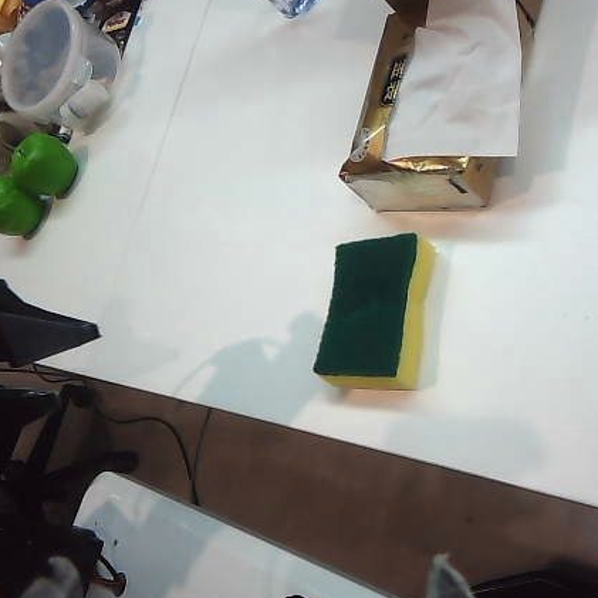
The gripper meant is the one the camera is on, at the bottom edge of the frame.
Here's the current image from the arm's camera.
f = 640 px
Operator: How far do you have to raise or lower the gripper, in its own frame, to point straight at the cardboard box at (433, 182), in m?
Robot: The gripper should go 0.065m down.
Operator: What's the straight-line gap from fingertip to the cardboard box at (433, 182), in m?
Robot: Around 0.365m to the cardboard box.
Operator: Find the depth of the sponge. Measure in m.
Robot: 0.431m or so.
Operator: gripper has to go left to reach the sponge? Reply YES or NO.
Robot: NO
